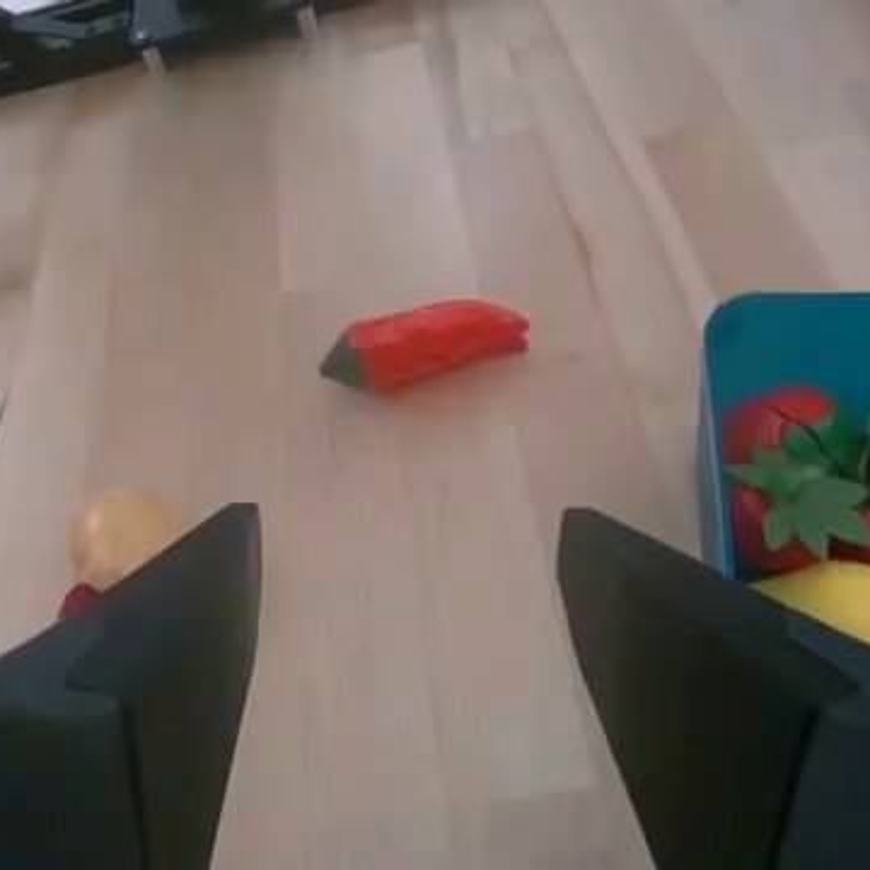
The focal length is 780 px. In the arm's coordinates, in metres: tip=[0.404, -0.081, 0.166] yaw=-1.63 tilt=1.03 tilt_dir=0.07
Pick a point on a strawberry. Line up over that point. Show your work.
Strawberry: at (793, 441)
Going straight down, the gripper lands at: (481, 821)
Gap right in the picture ~ 0.113 m
Gap up in the picture ~ 0.095 m
Picture right, in the arm's axes = (cos(yaw), sin(yaw)) = (cos(-1.63), sin(-1.63)) = (-0.059, -0.998)
Picture up, in the arm's axes = (-sin(yaw), cos(yaw)) = (0.998, -0.059)
Move = gap right * picture right + gap up * picture up = 0.113 * (-0.059, -0.998) + 0.095 * (0.998, -0.059) = (0.088, -0.118) m
Target = tip + move = (0.404, -0.081) + (0.088, -0.118) = (0.492, -0.199) m
Distance to move = sqrt(0.088**2 + (-0.118)**2) = 0.147 m
Lined up before the move (within 0.02 m)? 0.147 >= 0.02, so no
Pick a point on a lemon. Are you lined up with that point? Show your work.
Lemon: at (861, 612)
Going straight down, the gripper lands at: (481, 821)
Gap right in the picture ~ 0.113 m
Gap up in the picture ~ 0.039 m
Picture right, in the arm's axes = (cos(yaw), sin(yaw)) = (cos(-1.63), sin(-1.63)) = (-0.059, -0.998)
Picture up, in the arm's axes = (-sin(yaw), cos(yaw)) = (0.998, -0.059)
Move = gap right * picture right + gap up * picture up = 0.113 * (-0.059, -0.998) + 0.039 * (0.998, -0.059) = (0.032, -0.115) m
Target = tip + move = (0.404, -0.081) + (0.032, -0.115) = (0.436, -0.196) m
Distance to move = sqrt(0.032**2 + (-0.115)**2) = 0.119 m
Lined up (within 0.02 m)? 0.119 >= 0.02, so no
